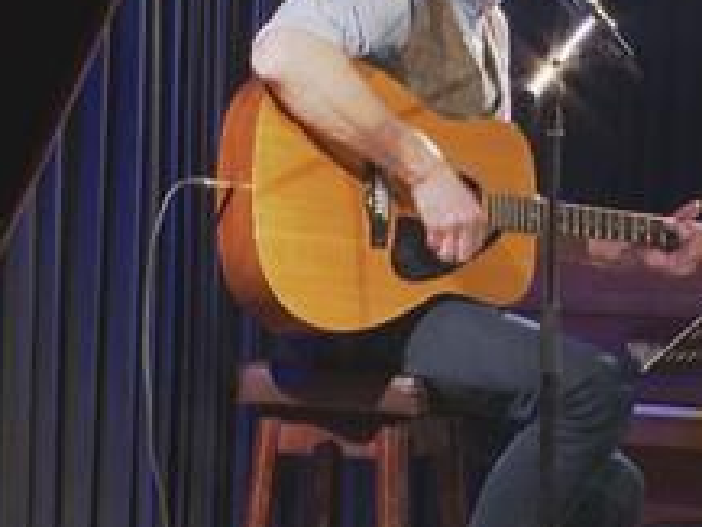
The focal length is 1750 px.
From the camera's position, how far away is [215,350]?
403 cm

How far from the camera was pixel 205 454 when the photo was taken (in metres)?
3.96

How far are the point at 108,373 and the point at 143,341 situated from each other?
118mm

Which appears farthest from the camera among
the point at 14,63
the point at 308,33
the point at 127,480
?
the point at 127,480

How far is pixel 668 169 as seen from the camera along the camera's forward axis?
599cm

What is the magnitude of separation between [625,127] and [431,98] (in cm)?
302

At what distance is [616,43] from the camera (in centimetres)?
257

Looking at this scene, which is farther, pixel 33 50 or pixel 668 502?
pixel 668 502

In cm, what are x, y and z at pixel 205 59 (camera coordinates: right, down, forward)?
(-32, -45, 390)

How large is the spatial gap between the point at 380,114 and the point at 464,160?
283 mm

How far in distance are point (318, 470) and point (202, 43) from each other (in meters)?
1.31

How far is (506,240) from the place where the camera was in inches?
118

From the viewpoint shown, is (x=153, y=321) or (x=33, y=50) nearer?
(x=33, y=50)

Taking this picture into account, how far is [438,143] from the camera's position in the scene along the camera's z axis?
2.90 m

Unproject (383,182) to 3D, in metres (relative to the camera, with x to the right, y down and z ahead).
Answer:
(0.05, -0.13, 2.75)

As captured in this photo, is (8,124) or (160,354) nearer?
(8,124)

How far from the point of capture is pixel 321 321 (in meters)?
2.68

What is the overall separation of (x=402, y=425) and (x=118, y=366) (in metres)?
1.12

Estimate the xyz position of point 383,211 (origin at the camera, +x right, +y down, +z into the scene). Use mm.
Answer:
(52, -81, 2762)

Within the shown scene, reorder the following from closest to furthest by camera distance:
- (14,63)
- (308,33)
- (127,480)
(14,63)
(308,33)
(127,480)

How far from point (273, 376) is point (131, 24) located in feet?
3.59

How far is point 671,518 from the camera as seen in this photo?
4245 mm

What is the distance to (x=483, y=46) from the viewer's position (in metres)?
3.10
